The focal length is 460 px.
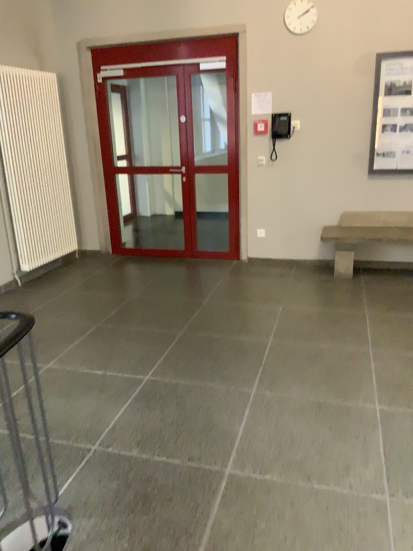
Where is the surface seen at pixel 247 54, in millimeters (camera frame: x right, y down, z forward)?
(422, -2179, 4645)

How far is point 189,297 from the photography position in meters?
4.31

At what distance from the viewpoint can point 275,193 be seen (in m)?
4.98

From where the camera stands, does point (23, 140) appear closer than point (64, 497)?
No

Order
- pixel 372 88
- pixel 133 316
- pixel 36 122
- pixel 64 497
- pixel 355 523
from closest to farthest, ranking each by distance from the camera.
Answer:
1. pixel 355 523
2. pixel 64 497
3. pixel 133 316
4. pixel 372 88
5. pixel 36 122

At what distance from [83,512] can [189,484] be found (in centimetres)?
45

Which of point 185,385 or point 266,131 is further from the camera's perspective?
point 266,131

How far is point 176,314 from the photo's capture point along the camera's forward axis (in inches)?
155

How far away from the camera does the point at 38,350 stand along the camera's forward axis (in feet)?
10.8

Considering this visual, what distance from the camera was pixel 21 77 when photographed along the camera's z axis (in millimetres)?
4531

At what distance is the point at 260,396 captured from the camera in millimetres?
2680

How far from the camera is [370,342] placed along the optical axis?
3.29 meters

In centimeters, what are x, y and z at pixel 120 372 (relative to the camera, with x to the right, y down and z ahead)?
(-56, 67, 299)

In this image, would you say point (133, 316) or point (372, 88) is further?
point (372, 88)

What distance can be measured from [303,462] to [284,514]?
12.6 inches

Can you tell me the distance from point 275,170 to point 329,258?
112 cm

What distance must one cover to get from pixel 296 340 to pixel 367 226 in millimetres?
1938

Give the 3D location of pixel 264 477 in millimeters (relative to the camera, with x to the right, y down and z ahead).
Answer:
(263, 930, 2051)

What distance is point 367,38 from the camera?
432 centimetres

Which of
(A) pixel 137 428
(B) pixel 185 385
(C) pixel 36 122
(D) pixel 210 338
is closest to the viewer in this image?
(A) pixel 137 428

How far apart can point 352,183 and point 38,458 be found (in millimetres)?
3944

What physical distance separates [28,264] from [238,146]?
8.41 feet

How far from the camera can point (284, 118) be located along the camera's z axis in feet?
15.5
